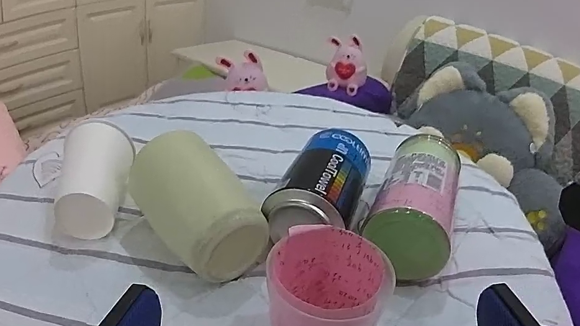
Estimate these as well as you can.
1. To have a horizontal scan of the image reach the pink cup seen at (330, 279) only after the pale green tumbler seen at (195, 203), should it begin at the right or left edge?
Left
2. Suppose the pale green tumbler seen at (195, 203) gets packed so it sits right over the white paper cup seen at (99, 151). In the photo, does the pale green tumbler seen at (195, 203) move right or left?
Left
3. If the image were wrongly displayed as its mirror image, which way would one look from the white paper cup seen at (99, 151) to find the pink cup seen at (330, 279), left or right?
Left
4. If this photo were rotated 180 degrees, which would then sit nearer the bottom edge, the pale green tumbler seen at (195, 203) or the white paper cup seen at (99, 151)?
The white paper cup
